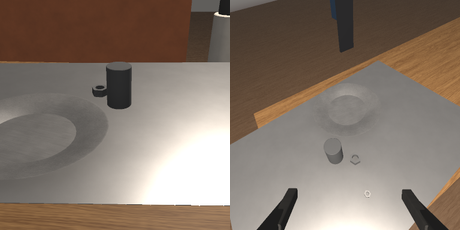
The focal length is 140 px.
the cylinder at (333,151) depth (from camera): 32.8cm
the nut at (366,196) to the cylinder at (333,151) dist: 12.3cm
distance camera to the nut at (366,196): 32.8cm
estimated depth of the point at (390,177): 35.4cm
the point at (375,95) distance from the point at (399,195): 29.2cm
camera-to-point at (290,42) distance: 213.0cm
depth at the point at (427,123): 43.3cm
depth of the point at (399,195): 33.2cm
